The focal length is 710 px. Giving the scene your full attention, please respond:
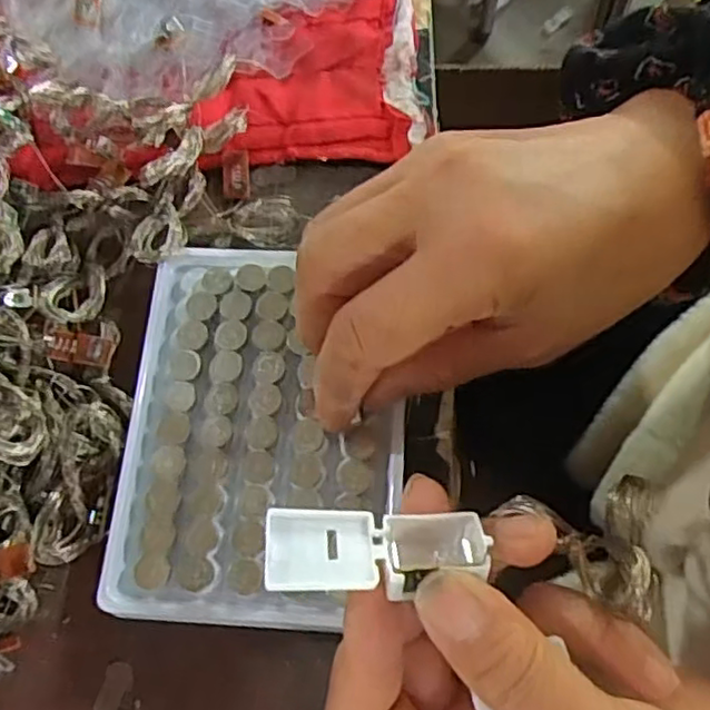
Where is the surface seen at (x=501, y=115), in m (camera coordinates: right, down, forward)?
(0.172, -0.283, 0.842)

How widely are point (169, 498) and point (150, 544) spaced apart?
1.6 centimetres

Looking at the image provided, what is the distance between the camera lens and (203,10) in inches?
12.74

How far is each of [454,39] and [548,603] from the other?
3.988ft

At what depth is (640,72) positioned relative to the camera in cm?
22.5

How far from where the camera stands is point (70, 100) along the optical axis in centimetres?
29.6

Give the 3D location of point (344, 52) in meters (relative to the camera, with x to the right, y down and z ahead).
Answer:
(-0.005, -0.133, 0.315)

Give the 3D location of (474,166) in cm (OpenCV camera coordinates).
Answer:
(3.1, -4.9, 18.6)

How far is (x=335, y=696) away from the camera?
0.581 ft

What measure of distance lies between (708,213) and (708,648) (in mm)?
152

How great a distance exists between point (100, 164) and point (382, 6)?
0.14 metres

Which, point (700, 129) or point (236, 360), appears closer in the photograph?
point (700, 129)

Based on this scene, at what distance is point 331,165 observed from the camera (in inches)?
11.79

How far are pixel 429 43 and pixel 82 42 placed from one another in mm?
155

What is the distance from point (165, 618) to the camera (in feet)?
0.75

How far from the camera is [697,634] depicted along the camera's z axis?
253 millimetres

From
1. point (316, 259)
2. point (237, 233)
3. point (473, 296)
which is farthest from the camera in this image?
point (237, 233)

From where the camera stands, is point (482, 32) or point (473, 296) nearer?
point (473, 296)

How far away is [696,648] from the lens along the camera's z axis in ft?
0.83

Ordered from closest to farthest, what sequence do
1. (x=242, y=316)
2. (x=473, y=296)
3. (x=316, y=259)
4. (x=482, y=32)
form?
1. (x=473, y=296)
2. (x=316, y=259)
3. (x=242, y=316)
4. (x=482, y=32)

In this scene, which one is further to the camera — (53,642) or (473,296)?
(53,642)

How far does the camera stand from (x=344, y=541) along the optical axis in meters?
0.18

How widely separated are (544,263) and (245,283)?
119 millimetres
